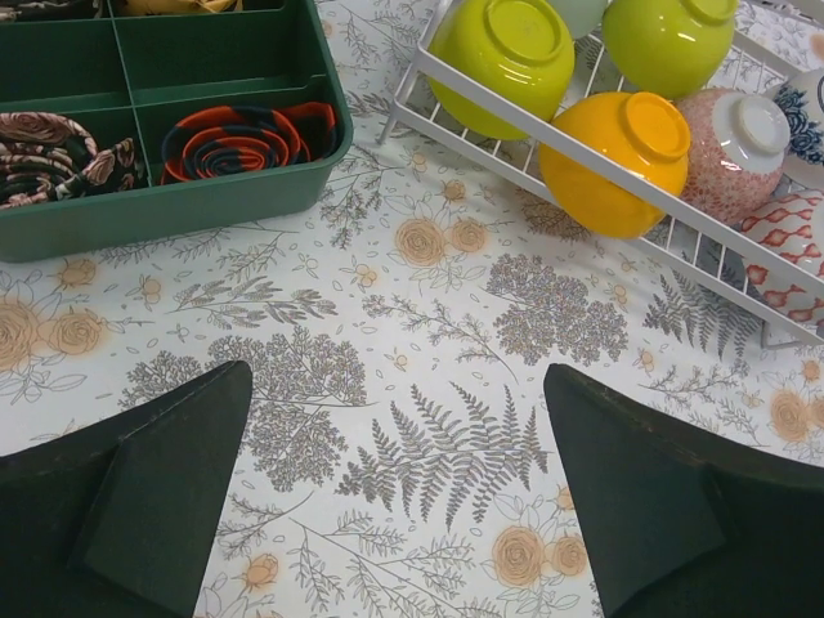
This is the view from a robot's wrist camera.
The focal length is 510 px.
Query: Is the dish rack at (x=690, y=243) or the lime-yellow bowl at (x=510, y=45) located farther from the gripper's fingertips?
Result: the dish rack
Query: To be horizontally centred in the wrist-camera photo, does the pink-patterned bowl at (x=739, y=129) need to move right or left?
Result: left
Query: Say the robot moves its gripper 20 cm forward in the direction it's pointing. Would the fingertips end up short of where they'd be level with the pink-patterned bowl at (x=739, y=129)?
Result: yes
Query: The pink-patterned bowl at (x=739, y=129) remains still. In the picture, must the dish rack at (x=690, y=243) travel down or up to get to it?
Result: up
